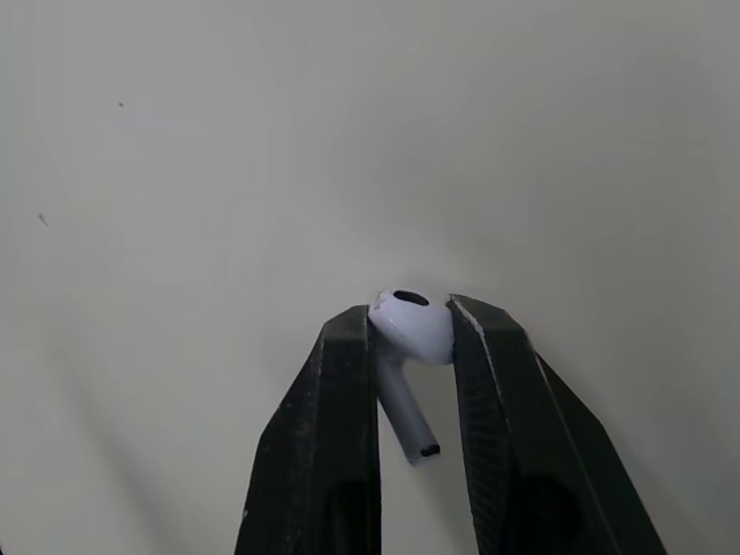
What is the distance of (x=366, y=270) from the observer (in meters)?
0.109

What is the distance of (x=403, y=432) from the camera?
0.093 m

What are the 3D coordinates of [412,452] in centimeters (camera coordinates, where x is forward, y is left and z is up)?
(9.2, -0.7, -3.1)

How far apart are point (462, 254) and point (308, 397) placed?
47mm

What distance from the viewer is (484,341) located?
7.7 cm

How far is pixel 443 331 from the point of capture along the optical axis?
8.9 cm

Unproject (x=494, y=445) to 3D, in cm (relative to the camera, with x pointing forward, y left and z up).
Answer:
(6.9, -1.6, -2.2)

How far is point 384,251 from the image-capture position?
0.352 feet

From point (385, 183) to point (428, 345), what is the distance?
36 millimetres

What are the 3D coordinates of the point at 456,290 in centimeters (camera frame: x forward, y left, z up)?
(10.4, -1.7, -0.3)

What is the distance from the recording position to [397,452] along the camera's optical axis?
0.103 m

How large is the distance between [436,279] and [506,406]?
0.138ft

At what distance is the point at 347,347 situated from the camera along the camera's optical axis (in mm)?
77

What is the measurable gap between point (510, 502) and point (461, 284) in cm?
4.8

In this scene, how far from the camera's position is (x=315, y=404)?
6.9cm

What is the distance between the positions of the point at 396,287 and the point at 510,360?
0.126 feet

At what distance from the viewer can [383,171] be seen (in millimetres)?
106
